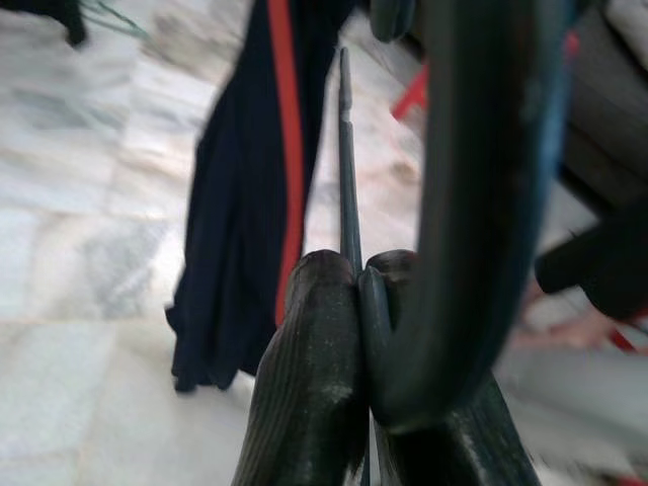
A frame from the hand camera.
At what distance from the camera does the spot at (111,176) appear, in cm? Around 92.1 cm
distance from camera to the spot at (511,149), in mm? Around 47 mm
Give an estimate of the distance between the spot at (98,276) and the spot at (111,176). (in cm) Around 25.0 cm
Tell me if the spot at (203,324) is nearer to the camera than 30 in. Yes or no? Yes
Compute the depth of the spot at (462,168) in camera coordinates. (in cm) Around 5.0 cm
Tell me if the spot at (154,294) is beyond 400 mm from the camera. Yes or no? Yes
